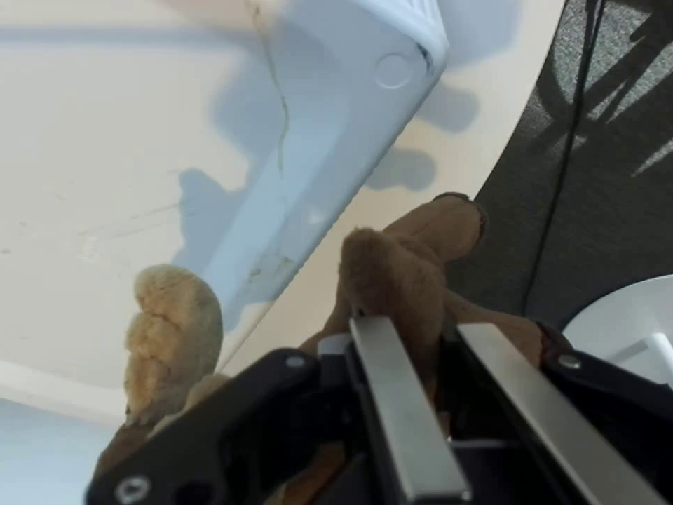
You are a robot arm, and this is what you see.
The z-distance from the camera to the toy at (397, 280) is 14 cm.
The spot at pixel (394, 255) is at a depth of 14 cm.
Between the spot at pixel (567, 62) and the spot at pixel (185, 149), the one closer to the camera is the spot at pixel (185, 149).
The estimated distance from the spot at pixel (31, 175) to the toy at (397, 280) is 19 cm.
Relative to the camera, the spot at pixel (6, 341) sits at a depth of 32 cm.
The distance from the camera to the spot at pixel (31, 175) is 23 cm.
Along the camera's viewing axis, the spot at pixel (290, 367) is 11 cm out.
